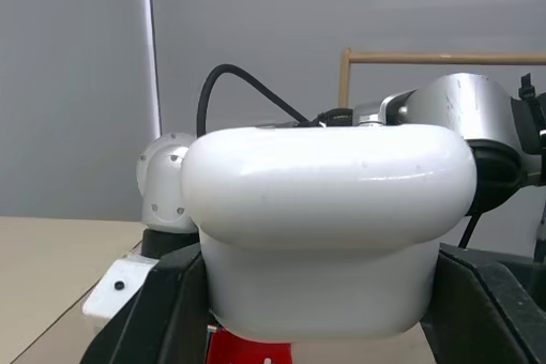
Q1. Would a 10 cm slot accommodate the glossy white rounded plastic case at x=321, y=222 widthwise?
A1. yes

